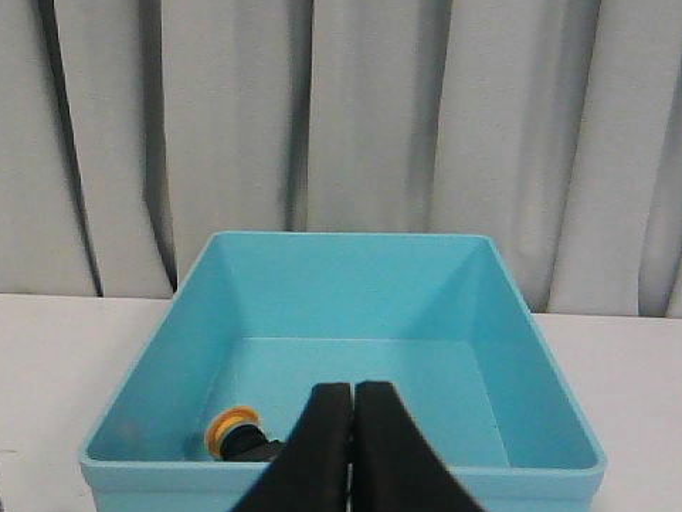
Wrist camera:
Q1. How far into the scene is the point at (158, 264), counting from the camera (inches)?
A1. 27.0 in

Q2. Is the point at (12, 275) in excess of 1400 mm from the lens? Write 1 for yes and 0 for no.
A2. 0

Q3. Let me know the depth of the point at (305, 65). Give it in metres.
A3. 0.602 m

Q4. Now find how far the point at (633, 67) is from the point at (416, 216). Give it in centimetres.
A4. 22.2 cm

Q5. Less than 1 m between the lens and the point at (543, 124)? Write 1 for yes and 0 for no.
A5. 1

